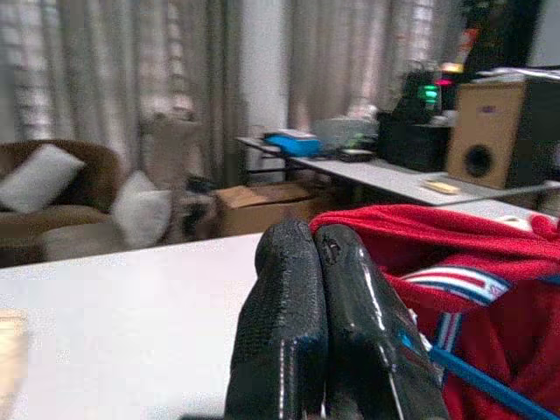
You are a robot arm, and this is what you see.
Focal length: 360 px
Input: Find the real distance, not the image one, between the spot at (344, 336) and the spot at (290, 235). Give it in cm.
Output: Around 2.9 cm
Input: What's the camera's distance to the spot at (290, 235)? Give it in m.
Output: Around 0.084 m
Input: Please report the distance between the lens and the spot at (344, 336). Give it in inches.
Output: Around 2.4 in
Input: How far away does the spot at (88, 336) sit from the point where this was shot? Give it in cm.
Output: Around 43.2 cm
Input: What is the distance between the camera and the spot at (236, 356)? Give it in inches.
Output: Around 2.4 in
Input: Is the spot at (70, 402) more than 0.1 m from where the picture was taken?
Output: Yes
